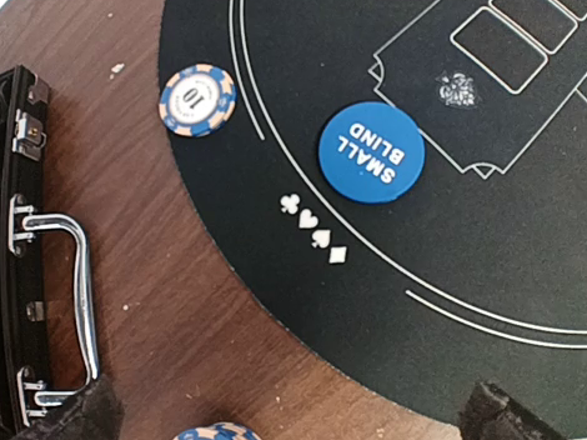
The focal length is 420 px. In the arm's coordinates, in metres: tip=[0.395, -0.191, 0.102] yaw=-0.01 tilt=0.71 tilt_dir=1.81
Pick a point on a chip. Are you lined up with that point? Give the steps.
Chip: pixel (197, 99)
Going straight down, the gripper lands at: (331, 363)
Gap right in the picture: about -0.063 m
Gap up in the picture: about 0.127 m
Picture right, in the arm's axes = (cos(yaw), sin(yaw)) = (cos(-0.01), sin(-0.01)) = (1.000, -0.010)
Picture up, in the arm's axes = (-sin(yaw), cos(yaw)) = (0.010, 1.000)
Move = gap right * picture right + gap up * picture up = -0.063 * (1.000, -0.010) + 0.127 * (0.010, 1.000) = (-0.062, 0.128) m
Goal = tip + move = (0.395, -0.191) + (-0.062, 0.128) = (0.333, -0.063) m
Distance to move = sqrt((-0.062)^2 + 0.128^2) = 0.142 m
Lined up (within 0.02 m)? 0.142 >= 0.02, so no
